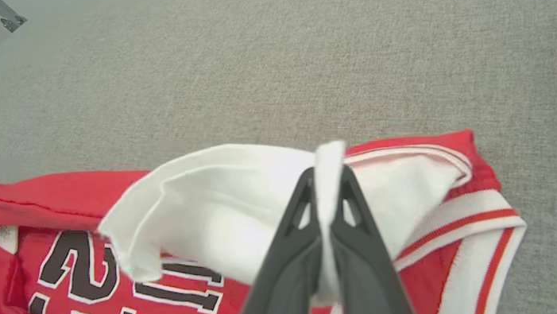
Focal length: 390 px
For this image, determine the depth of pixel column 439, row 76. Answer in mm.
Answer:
Estimated at 214 millimetres.
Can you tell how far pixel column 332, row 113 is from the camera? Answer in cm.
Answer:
About 23.6 centimetres from the camera.
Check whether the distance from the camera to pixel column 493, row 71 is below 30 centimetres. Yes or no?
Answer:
Yes.
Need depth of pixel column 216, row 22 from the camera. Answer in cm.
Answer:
Around 36.2 centimetres.
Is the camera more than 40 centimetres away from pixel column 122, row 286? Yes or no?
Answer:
No.
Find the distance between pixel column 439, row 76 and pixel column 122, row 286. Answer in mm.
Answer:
Roughly 219 millimetres.
